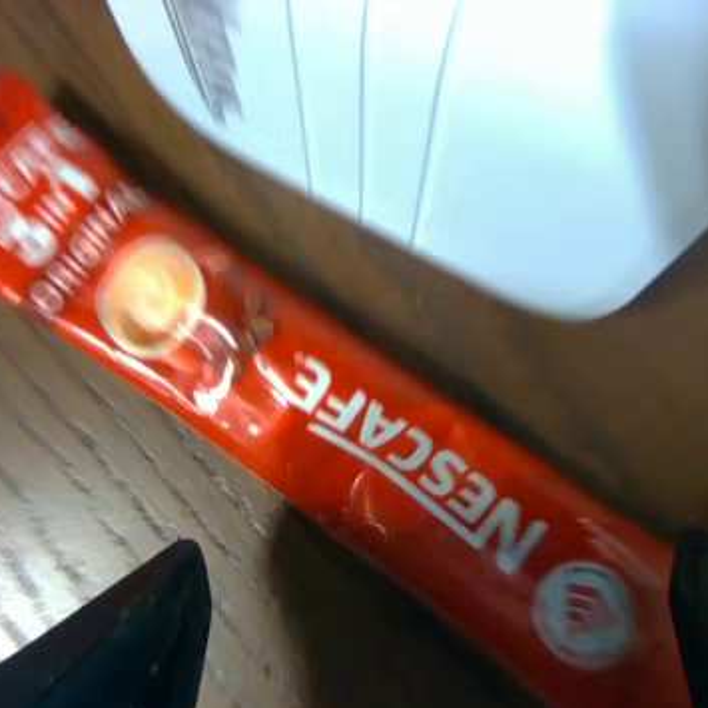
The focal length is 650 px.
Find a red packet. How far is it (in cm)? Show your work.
Location: (527, 565)
Endpoints: (261, 475), (359, 342)
Span in the image = √((359 - 261)² + (475 - 342)²) = 165 px
Real span ≈ 2.8 cm
Depth = focal length · real span / span in the image = 650 · 2.8 / 165 = 11.0 cm
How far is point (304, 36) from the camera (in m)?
0.078
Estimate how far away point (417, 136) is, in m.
0.083
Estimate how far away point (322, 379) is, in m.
0.109
